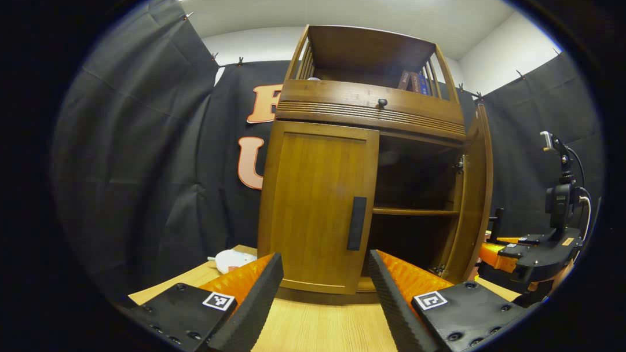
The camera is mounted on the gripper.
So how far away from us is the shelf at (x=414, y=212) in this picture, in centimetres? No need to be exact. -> approx. 42 cm
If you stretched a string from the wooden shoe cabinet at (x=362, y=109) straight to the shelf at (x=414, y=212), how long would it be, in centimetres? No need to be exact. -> approx. 33 cm
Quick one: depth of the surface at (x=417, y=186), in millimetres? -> approx. 711 mm
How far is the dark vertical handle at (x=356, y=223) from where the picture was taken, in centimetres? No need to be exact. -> approx. 42 cm
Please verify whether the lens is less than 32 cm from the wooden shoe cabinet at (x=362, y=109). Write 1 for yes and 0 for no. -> 0
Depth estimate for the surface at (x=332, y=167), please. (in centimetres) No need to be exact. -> approx. 45 cm
